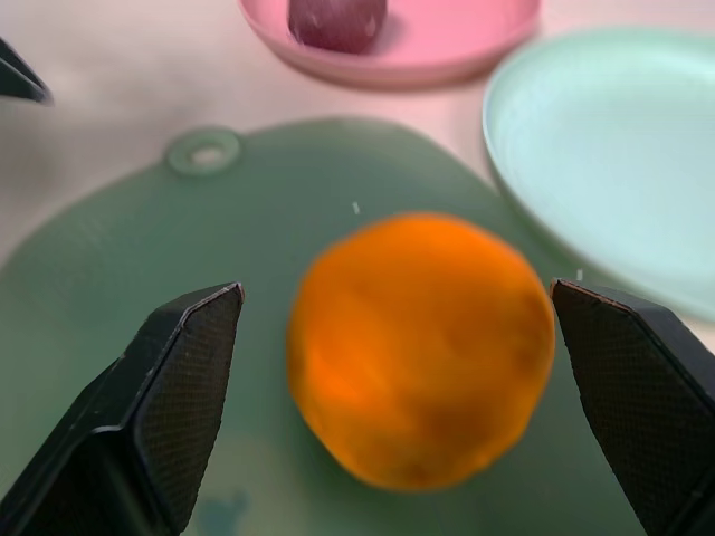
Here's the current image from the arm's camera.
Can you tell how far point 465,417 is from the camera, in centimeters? 9.7 centimeters
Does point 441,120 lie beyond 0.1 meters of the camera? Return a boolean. true
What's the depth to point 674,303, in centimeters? 16.5 centimeters
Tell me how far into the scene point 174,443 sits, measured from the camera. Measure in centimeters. 6.6 centimeters
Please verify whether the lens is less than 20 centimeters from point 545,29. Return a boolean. false
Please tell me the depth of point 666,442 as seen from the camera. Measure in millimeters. 64 millimeters
